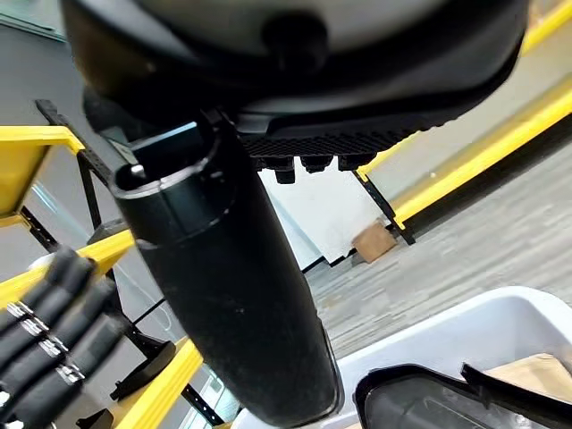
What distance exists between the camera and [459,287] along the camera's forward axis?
3.453ft

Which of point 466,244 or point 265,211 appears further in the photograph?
point 466,244

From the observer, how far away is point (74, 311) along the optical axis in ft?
0.635

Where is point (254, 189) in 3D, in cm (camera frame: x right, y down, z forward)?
(-0.8, -0.9, 6.9)

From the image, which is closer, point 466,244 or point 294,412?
point 294,412

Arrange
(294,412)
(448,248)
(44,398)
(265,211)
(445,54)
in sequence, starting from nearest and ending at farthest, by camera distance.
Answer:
(445,54) < (265,211) < (294,412) < (44,398) < (448,248)

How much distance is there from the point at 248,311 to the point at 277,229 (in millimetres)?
24

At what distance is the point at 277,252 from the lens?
76 mm

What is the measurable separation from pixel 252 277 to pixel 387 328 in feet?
4.081

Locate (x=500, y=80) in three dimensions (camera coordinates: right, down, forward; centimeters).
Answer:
(5.0, -3.3, 6.3)

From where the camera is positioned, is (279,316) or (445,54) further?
(279,316)

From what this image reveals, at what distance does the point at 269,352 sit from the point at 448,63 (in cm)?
8.6

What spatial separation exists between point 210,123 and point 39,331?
0.210 metres

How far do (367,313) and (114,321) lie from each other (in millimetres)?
1321

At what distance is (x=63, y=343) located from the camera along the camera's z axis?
0.605 ft

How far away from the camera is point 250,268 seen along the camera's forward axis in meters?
0.070

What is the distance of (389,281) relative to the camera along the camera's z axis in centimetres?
145.4

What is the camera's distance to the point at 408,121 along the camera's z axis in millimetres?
67

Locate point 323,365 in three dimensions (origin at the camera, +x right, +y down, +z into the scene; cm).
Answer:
(1.4, 5.2, 9.9)

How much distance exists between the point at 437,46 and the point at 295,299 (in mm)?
70

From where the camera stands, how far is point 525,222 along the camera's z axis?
108.9 centimetres

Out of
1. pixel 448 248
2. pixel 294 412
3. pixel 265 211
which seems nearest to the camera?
pixel 265 211

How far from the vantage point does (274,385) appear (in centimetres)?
9.0
